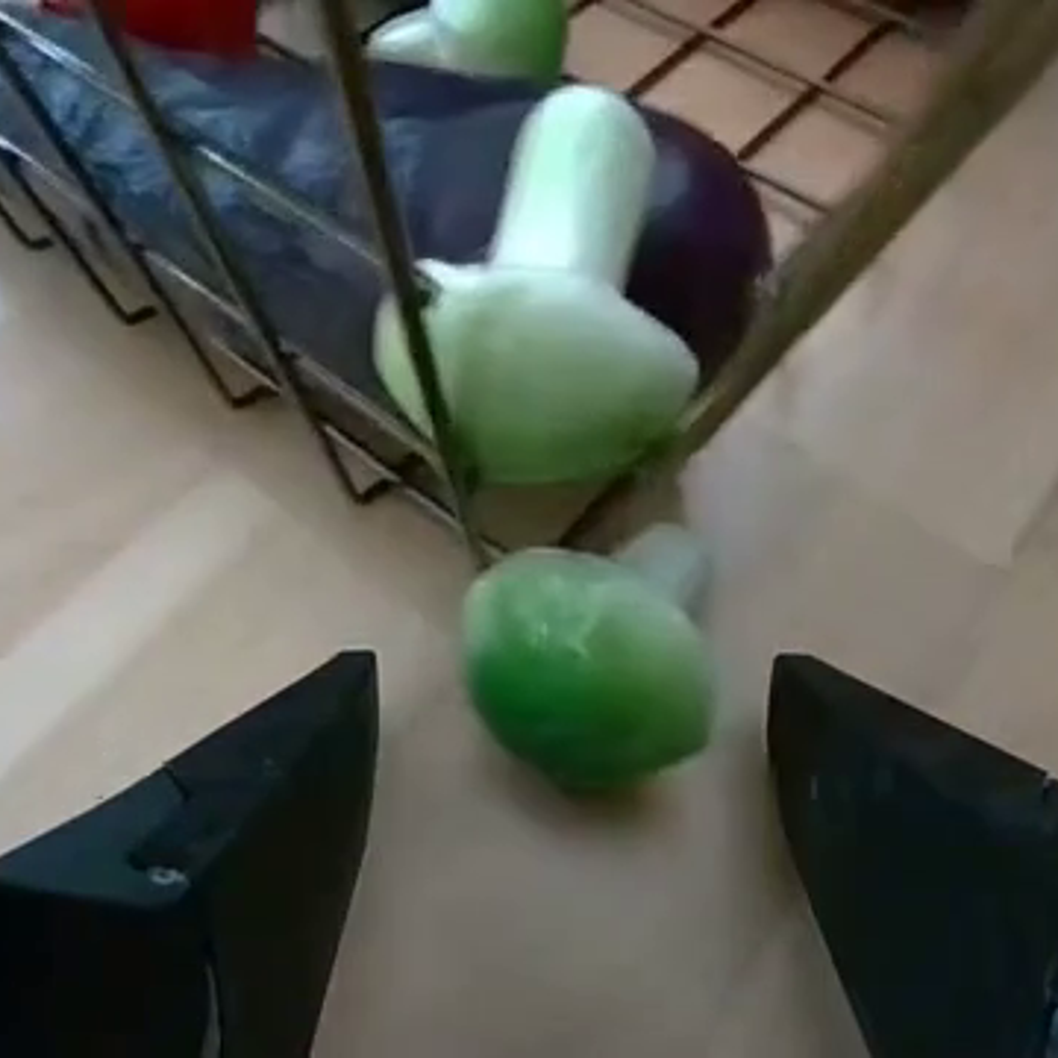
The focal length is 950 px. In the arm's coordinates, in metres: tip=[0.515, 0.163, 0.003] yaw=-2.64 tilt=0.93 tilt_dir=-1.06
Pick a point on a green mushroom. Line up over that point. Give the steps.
Green mushroom: at (580, 659)
Going straight down, the gripper lands at: (575, 703)
Offset right in the image ≈ -0.001 m
Offset up in the image ≈ -0.003 m
Image right, in the arm's axes = (cos(yaw), sin(yaw)) = (cos(-2.64), sin(-2.64)) = (-0.877, -0.481)
Image up, in the arm's axes = (-sin(yaw), cos(yaw)) = (0.481, -0.877)
Move = offset right × image right + offset up × image up = -0.001 × (-0.877, -0.481) + (-0.003) × (0.481, -0.877) = (-0.001, 0.003) m
Goal = tip + move = (0.515, 0.163) + (-0.001, 0.003) = (0.514, 0.166) m
Length of the move = √((-0.001)² + 0.003²) = 0.003 m
Lined up to begin with (within 0.02 m)? 0.003 < 0.02, so yes
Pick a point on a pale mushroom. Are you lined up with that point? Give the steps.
Pale mushroom: at (539, 339)
Going straight down, the gripper lands at: (575, 703)
Offset right in the image ≈ -0.005 m
Offset up in the image ≈ 0.016 m
Image right, in the arm's axes = (cos(yaw), sin(yaw)) = (cos(-2.64), sin(-2.64)) = (-0.877, -0.481)
Image up, in the arm's axes = (-sin(yaw), cos(yaw)) = (0.481, -0.877)
Move = offset right × image right + offset up × image up = -0.005 × (-0.877, -0.481) + 0.016 × (0.481, -0.877) = (0.012, -0.012) m
Goal = tip + move = (0.515, 0.163) + (0.012, -0.012) = (0.527, 0.151) m
Length of the move = √(0.012² + (-0.012)²) = 0.017 m
Lined up (within 0.02 m)? 0.017 < 0.02, so yes
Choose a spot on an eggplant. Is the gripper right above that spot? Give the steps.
Eggplant: at (718, 218)
Going straight down, the gripper lands at: (575, 703)
Offset right in the image ≈ 0.013 m
Offset up in the image ≈ 0.035 m
Image right, in the arm's axes = (cos(yaw), sin(yaw)) = (cos(-2.64), sin(-2.64)) = (-0.877, -0.481)
Image up, in the arm's axes = (-sin(yaw), cos(yaw)) = (0.481, -0.877)
Move = offset right × image right + offset up × image up = 0.013 × (-0.877, -0.481) + 0.035 × (0.481, -0.877) = (0.005, -0.037) m
Goal = tip + move = (0.515, 0.163) + (0.005, -0.037) = (0.520, 0.126) m
Length of the move = √(0.005² + (-0.037)²) = 0.037 m
Lined up (within 0.02 m)? 0.037 ≥ 0.02, so no
